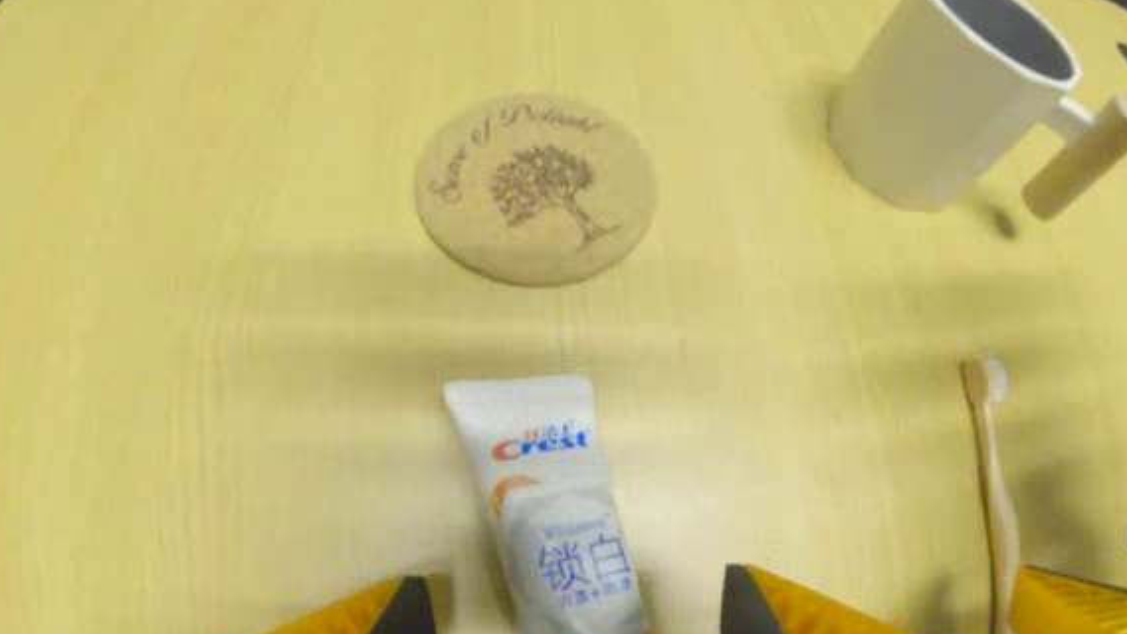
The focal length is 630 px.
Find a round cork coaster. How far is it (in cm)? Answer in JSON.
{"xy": [537, 179], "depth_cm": 24.3}
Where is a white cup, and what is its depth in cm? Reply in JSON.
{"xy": [967, 70], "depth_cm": 19.1}
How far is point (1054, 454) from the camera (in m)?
0.22
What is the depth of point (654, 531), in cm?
19.1
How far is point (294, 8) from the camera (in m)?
0.28
